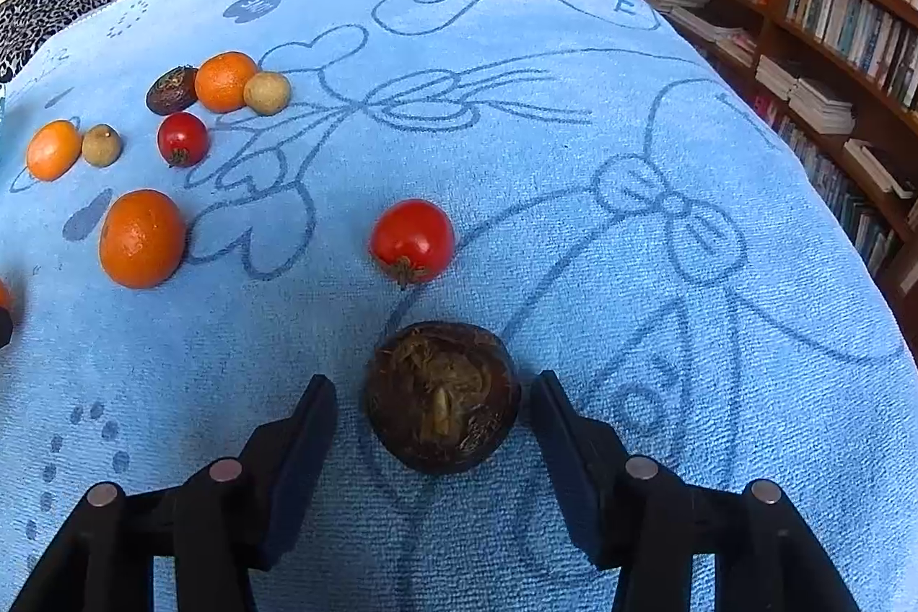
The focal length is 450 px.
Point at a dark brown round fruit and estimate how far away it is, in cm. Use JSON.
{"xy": [443, 393], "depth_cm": 9.9}
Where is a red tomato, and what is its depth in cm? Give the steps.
Position in the image: (411, 244)
Edges: (384, 271), (443, 212)
Span in the image = √((443 − 384)² + (271 − 212)²) = 83 px
Actual span ≈ 2.6 cm
Distance = focal length × actual span / span in the image = 450 × 2.6 / 83 = 14.1 cm
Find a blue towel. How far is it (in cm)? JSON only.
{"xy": [647, 247], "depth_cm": 15.1}
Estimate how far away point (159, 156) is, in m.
0.209
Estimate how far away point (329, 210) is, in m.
0.171
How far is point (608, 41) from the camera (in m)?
0.261
